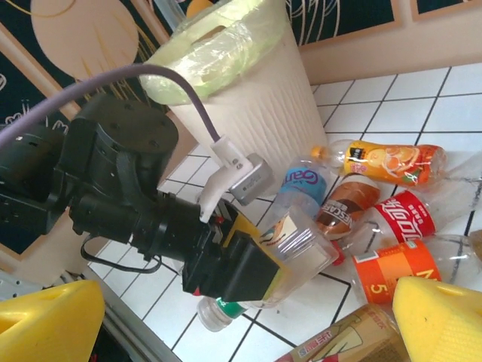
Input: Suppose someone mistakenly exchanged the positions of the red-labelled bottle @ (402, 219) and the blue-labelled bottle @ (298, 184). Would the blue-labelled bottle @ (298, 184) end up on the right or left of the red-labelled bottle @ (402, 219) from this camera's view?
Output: right
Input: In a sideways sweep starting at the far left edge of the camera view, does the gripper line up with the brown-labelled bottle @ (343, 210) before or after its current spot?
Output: after
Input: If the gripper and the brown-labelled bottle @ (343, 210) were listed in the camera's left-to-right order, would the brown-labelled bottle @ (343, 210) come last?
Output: yes
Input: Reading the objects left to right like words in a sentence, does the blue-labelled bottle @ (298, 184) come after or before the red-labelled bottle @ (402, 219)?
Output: before
